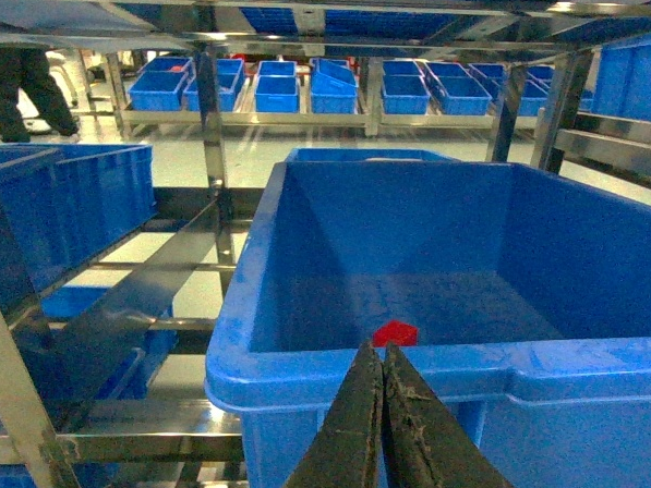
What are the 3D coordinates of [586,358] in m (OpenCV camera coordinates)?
(0.101, 0.045, 0.165)

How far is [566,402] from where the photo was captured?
162 millimetres

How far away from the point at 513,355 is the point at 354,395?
0.112m

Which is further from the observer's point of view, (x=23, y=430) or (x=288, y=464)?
(x=23, y=430)

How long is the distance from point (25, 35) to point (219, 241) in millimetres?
542

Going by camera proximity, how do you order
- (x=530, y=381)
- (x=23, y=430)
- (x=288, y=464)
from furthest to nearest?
(x=23, y=430) > (x=288, y=464) > (x=530, y=381)

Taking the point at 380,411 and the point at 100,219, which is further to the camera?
the point at 100,219

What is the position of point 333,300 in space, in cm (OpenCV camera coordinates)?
(1.1, 7.5, 58.1)

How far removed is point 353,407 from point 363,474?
1.3cm

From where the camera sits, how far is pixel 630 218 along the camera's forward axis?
0.401 metres

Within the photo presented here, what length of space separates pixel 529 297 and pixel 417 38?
1.588 feet

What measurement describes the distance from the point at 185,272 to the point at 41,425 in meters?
0.413

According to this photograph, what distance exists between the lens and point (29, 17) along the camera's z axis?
0.594 metres

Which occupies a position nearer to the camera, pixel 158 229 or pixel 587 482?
pixel 587 482

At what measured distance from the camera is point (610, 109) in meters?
0.945

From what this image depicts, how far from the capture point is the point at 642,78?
33.88 inches

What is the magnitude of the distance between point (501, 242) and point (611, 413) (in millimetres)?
496

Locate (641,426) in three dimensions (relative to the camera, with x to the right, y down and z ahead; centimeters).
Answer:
(13.7, 7.9, 18.2)

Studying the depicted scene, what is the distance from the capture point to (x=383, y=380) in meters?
0.085

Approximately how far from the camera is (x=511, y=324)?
52.0cm

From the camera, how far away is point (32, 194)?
576mm

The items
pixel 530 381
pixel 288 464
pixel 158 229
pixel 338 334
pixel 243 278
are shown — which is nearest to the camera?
pixel 530 381

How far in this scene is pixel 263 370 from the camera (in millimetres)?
164
